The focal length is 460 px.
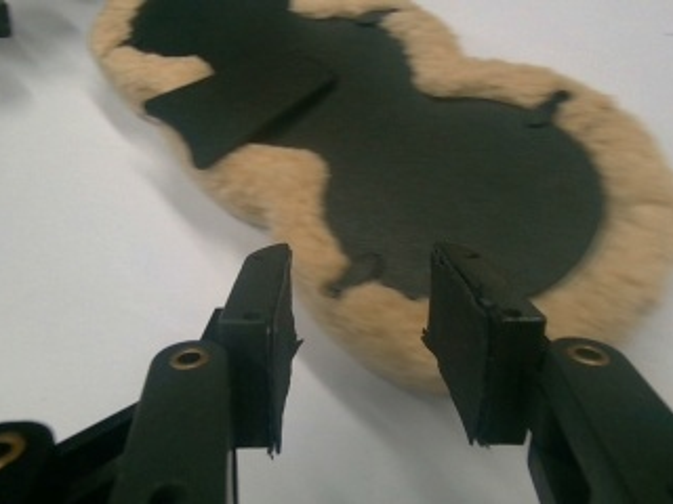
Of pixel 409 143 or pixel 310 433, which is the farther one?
pixel 409 143

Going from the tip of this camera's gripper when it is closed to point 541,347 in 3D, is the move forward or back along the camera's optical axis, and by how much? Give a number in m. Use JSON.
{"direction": "back", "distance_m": 0.041}

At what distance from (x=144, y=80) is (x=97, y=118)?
41mm

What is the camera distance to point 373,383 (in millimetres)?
147

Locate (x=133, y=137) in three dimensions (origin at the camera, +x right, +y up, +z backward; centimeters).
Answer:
(-10.2, 5.7, -22.5)

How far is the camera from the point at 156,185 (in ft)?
0.673

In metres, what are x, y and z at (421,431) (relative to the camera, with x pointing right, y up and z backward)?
(0.025, -0.054, -0.138)

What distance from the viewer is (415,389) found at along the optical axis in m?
0.144

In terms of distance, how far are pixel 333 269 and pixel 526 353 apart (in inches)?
3.22

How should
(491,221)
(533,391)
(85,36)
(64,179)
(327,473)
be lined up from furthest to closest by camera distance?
1. (85,36)
2. (64,179)
3. (491,221)
4. (327,473)
5. (533,391)

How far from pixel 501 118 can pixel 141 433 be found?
0.181 meters

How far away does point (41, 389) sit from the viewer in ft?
0.515

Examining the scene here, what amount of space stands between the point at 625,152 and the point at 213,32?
0.197 m

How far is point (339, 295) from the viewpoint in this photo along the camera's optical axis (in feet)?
0.453

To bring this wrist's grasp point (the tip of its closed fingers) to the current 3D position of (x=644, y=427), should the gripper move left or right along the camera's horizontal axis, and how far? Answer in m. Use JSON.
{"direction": "right", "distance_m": 0.031}

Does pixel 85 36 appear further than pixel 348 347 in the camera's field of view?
Yes

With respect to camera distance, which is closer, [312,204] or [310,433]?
[310,433]

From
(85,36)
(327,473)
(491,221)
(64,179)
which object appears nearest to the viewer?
(327,473)

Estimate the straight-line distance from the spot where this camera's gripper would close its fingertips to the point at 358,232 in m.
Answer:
0.050

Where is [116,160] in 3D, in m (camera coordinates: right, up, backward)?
(-0.106, 0.044, -0.218)

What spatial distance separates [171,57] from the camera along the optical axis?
22.3 centimetres

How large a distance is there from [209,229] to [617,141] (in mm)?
161

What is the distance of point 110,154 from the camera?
0.724ft

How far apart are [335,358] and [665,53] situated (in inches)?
8.29

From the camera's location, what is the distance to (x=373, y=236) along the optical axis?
0.522ft

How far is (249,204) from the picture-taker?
176mm

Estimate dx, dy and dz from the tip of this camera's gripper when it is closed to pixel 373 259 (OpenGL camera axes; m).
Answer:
(0.006, 0.004, -0.037)
